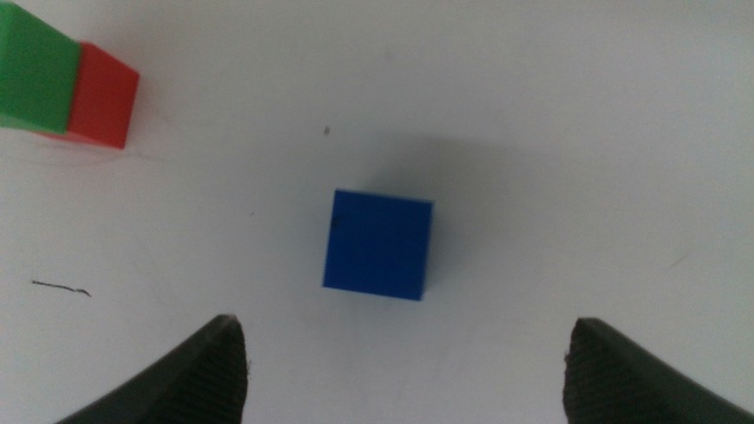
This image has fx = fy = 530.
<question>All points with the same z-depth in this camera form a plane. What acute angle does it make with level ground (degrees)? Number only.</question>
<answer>6</answer>
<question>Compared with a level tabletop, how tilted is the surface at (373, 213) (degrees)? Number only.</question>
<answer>5</answer>
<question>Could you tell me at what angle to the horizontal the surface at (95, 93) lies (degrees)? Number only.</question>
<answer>89</answer>
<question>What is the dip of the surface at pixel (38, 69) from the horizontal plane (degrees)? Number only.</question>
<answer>89</answer>
